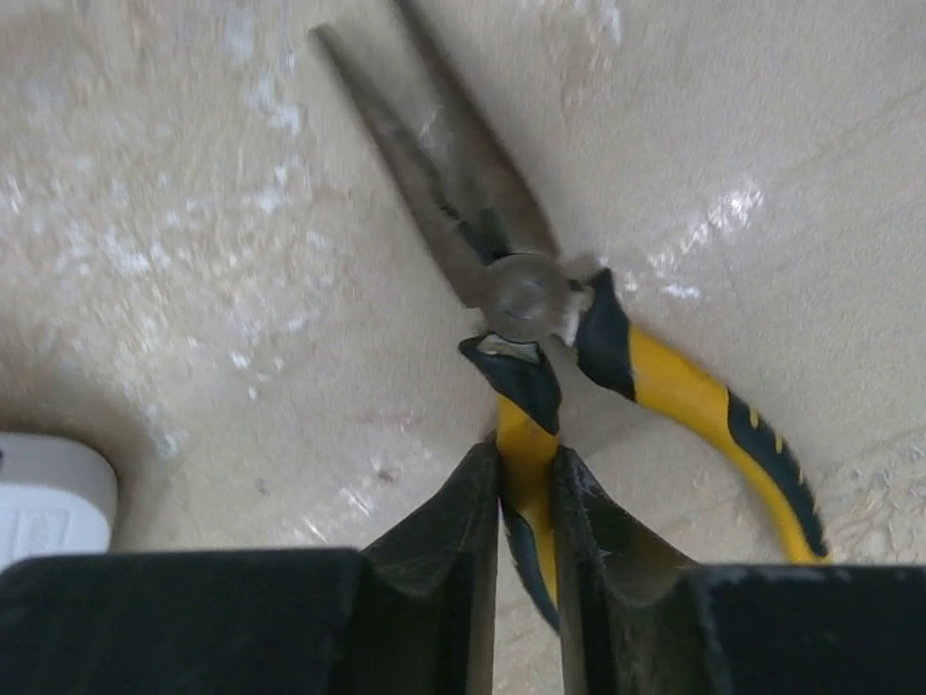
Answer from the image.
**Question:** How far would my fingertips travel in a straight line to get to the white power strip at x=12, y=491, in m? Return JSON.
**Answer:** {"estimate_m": 0.105}

